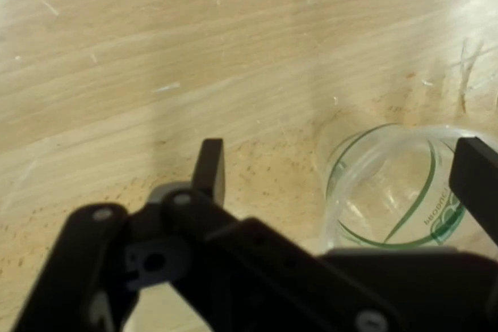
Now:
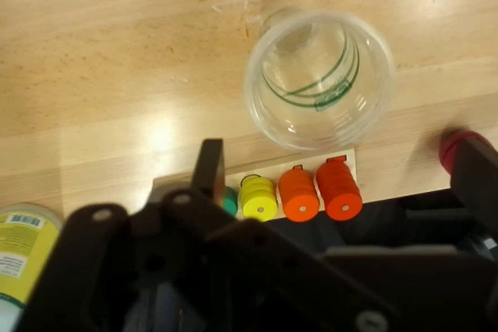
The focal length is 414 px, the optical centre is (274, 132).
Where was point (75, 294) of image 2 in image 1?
on the gripper
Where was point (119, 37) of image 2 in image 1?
[312, 136]
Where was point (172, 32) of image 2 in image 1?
[374, 120]
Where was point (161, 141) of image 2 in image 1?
hidden
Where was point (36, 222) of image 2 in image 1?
out of view
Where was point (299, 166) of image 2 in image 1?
out of view
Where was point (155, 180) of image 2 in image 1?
hidden
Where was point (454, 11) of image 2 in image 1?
out of view
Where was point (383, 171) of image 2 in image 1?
out of view
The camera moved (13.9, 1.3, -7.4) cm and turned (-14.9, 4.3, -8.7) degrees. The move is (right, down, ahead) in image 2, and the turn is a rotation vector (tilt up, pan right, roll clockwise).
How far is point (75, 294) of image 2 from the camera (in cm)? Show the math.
Match in image 1: it moves with the camera, so can't triangulate
Depth by eye ≈ 8.1 cm
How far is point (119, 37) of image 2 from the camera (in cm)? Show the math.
Match in image 1: (312, 136)
Lens distortion: small
With the camera's turn undone = (312, 136) rotated by (14.9, -4.3, 8.7) degrees = (289, 30)
Parallax in x = 289 − 119 = 170 px
Pixels from centre = 289 − 274 = 15 px
Depth = (focal length × move right − pixels from centre × move ahead) ÷ parallax = (414 × 13.9 − 15 × (-7.4)) ÷ 170 = (5754.6 − (-111)) ÷ 170 = 5865.6 ÷ 170 = 34.5 cm
